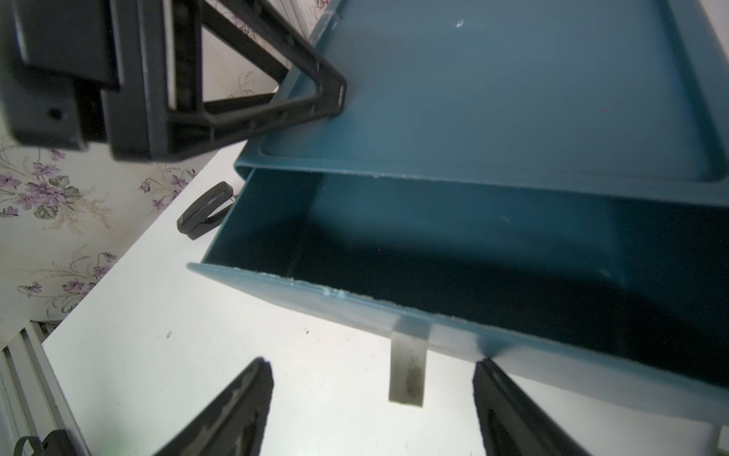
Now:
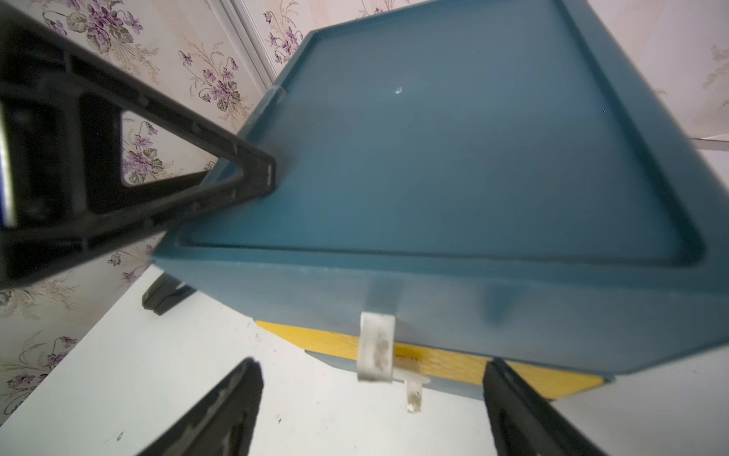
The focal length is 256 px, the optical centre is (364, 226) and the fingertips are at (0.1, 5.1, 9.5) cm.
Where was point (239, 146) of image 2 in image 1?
[320, 64]
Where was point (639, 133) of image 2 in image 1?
[695, 77]
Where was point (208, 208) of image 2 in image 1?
[292, 121]
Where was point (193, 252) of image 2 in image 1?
[274, 163]
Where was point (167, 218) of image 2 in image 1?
[264, 123]
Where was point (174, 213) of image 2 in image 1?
[269, 120]
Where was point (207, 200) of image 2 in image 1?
[291, 113]
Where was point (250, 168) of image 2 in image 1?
[326, 86]
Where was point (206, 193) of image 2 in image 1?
[292, 105]
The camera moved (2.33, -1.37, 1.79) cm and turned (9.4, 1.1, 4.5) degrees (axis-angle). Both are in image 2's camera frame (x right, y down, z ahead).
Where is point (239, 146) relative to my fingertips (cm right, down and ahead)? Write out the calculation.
Match in image 1: (320, 64)
Lens distortion: small
With the camera's turn undone = (320, 64) rotated by (-9.4, -1.1, -4.5) degrees = (309, 121)
Disparity in x = 309 - 239 = 70 px
Pixels from centre = 309 - 364 = -55 px
Depth = (focal length * move right - pixels from centre * move ahead) / disparity = (256 * 2.33 - (-55) * 1.79) / 70 = (596.48 - (-98.45)) / 70 = 694.93 / 70 = 9.9 cm
Right of the camera ≈ -4.9 cm
Down from the camera ≈ -2.9 cm
Offset = (right, down, depth) - fingertips = (-4.9, -2.9, 9.9) - (0.1, 5.1, 9.5) = (-5.0, -8.0, 0.4) cm
Between the fingers? no
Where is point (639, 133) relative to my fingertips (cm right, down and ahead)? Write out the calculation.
Match in image 1: (695, 77)
Lens distortion: small, but non-square pixels can throw off triangulation
Estimated depth ≈ 7.9 cm
Right of the camera ≈ 8.5 cm
Down from the camera ≈ -2.7 cm
Offset = (right, down, depth) - fingertips = (8.5, -2.7, 7.9) - (0.1, 5.1, 9.5) = (8.4, -7.8, -1.6) cm
Between the fingers? no
